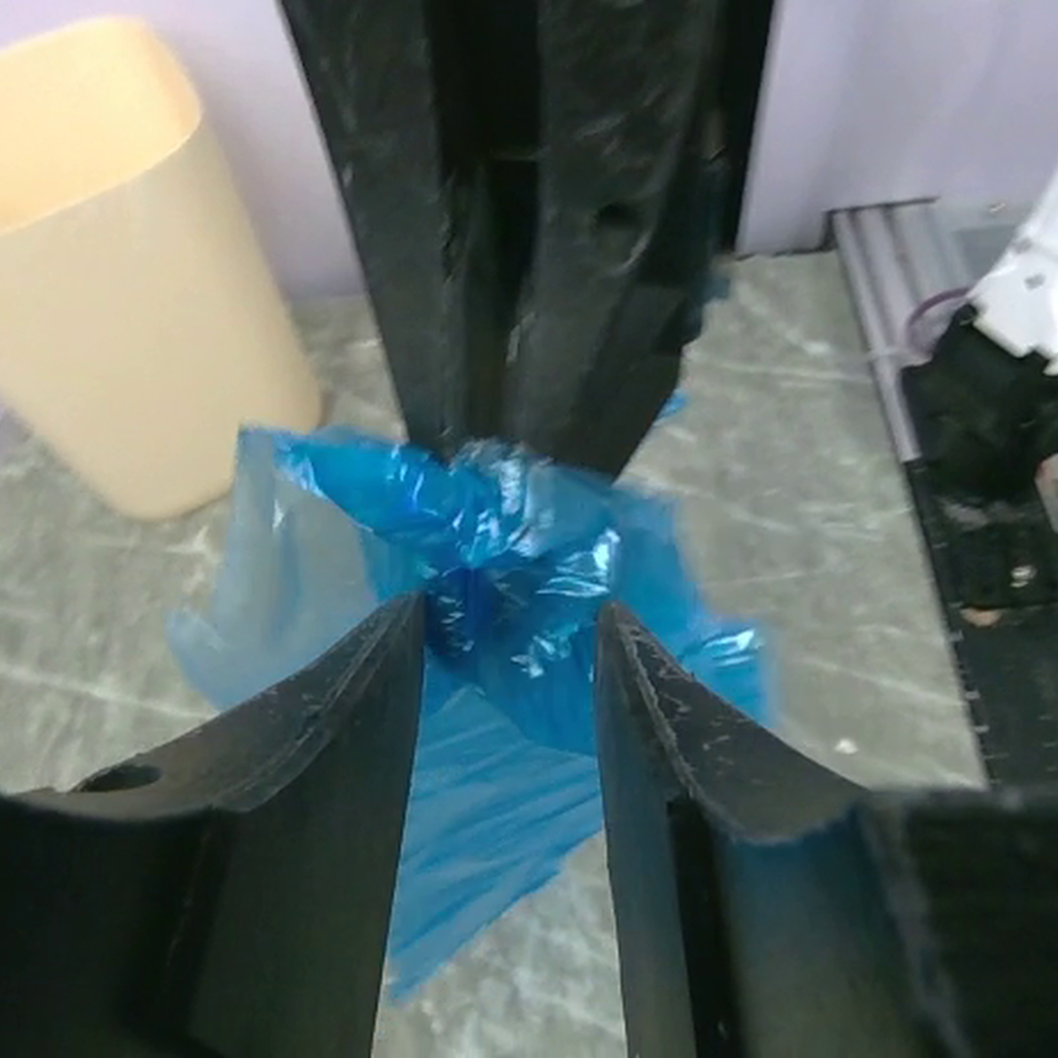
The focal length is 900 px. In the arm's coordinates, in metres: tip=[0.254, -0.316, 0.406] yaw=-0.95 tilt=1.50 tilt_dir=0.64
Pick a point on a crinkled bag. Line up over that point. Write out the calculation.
Crinkled bag: at (514, 541)
Spot straight below the gripper: (655, 979)
Error right in the image ≈ 0.002 m
Error up in the image ≈ 0.007 m
Image right, in the arm's axes = (cos(yaw), sin(yaw)) = (cos(-0.95), sin(-0.95)) = (0.582, -0.813)
Image up, in the arm's axes = (-sin(yaw), cos(yaw)) = (0.813, 0.582)
Move = error right * image right + error up * image up = 0.002 * (0.582, -0.813) + 0.007 * (0.813, 0.582) = (0.007, 0.002) m
Target = tip + move = (0.254, -0.316) + (0.007, 0.002) = (0.261, -0.314) m
Distance to move = sqrt(0.007^2 + 0.002^2) = 0.007 m
Already lined up (within 0.02 m)? 0.007 < 0.02, so yes
